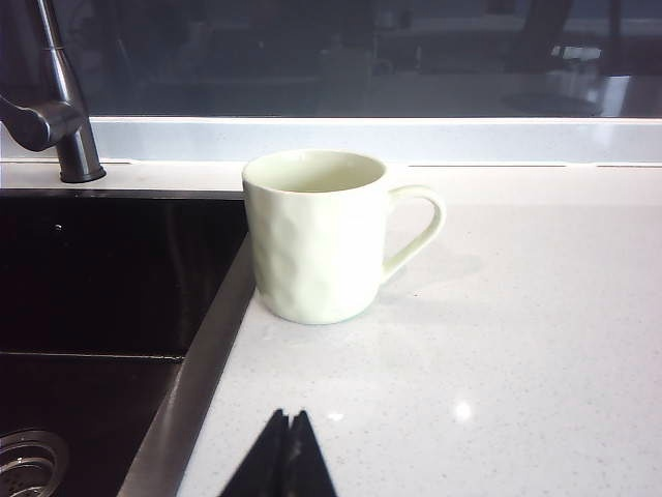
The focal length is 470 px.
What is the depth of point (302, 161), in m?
0.323
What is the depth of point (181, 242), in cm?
49.5
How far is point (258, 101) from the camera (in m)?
0.589
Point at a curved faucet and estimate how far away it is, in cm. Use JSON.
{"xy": [58, 121], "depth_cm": 48.8}
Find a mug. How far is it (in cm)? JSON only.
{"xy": [318, 204], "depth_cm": 25.6}
